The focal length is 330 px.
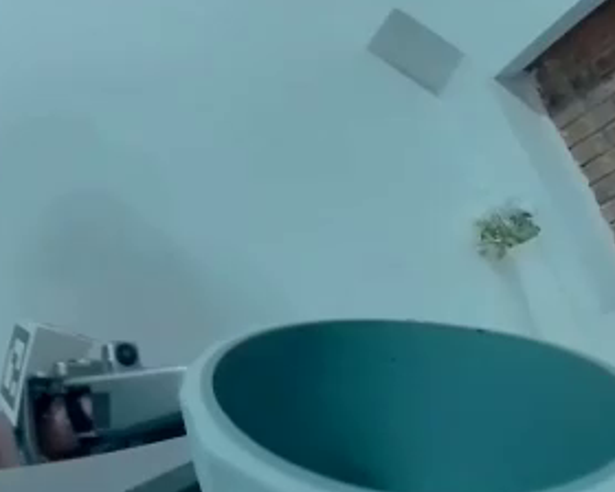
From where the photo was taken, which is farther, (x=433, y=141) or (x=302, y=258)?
(x=433, y=141)

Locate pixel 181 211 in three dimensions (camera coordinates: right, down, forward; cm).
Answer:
(-20.3, -5.3, 55.0)

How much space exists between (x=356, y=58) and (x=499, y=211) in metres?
0.518

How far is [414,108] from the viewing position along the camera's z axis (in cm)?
75.4

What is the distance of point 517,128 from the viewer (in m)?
0.624

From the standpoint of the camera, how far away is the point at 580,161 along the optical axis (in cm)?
62.6

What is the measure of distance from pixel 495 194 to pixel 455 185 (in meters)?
0.137

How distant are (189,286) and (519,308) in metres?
0.648

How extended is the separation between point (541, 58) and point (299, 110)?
642 mm

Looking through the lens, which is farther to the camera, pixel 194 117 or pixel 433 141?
pixel 433 141

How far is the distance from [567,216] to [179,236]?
76.7 centimetres

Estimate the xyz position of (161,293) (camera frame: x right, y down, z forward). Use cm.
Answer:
(-21.7, 6.7, 50.4)

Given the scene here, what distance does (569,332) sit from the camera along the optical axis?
48.4 centimetres

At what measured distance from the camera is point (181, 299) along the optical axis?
507 mm

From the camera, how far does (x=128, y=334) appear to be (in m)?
0.476

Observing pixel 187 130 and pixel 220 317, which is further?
pixel 187 130

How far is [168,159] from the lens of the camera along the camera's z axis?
57.1cm

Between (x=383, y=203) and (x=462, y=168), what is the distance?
0.847 feet

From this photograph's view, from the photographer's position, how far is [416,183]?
0.679 m

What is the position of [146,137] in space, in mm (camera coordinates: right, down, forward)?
(-284, -181, 573)

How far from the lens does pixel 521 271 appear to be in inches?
21.73
